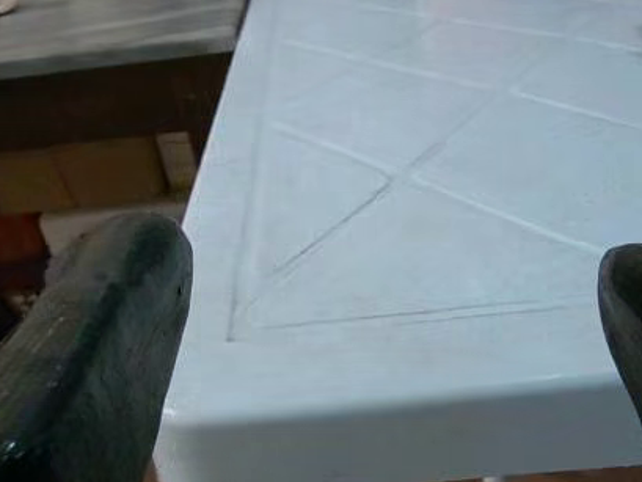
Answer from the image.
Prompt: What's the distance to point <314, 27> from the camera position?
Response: 51 cm

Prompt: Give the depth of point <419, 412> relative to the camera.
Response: 18 cm

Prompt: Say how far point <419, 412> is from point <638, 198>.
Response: 14 cm

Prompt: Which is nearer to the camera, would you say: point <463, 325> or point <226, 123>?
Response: point <463, 325>

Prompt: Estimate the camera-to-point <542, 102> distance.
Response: 33 cm

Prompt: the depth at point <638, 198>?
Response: 25 cm

